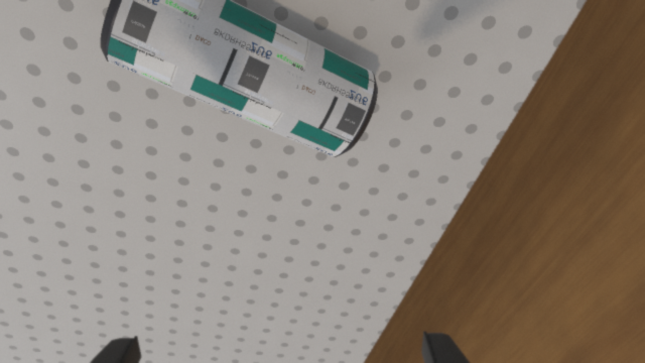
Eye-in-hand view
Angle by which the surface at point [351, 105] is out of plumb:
53 deg
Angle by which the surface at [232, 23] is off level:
63 deg
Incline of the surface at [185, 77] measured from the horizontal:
12 deg
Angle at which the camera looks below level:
49 deg
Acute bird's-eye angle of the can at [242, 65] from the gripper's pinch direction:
29 deg
